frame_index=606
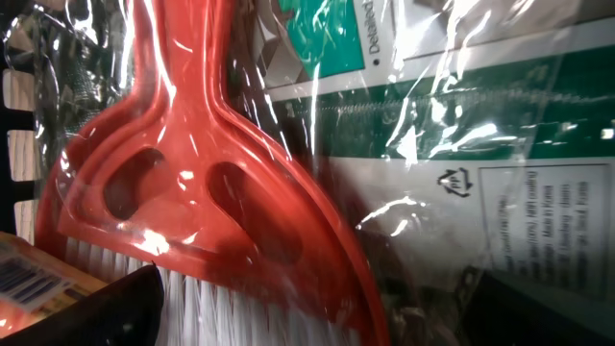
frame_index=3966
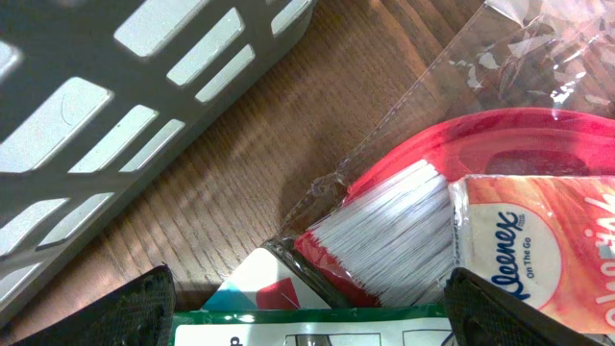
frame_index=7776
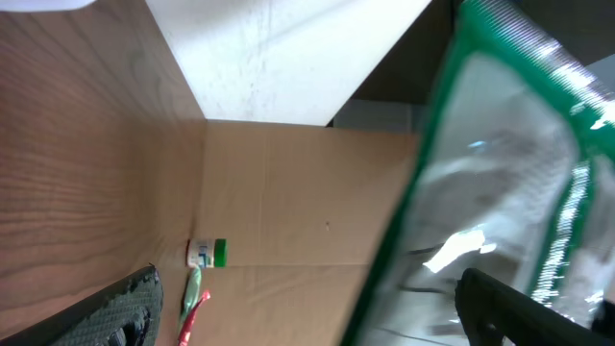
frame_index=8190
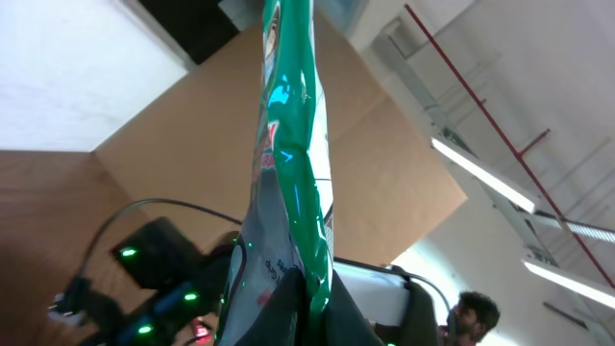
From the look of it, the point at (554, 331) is 3060 millimeters from the camera.
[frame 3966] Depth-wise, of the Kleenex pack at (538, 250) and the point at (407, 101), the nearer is the Kleenex pack at (538, 250).
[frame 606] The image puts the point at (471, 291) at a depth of 89 millimeters.
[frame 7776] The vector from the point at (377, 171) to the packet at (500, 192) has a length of 737 millimeters.
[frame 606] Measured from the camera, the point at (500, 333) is 75 millimeters away.
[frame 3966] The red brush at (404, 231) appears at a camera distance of 145 millimeters.
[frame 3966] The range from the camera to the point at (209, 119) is 156 millimeters.
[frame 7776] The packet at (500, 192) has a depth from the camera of 131 millimeters.
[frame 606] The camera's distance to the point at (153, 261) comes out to 119 millimeters.
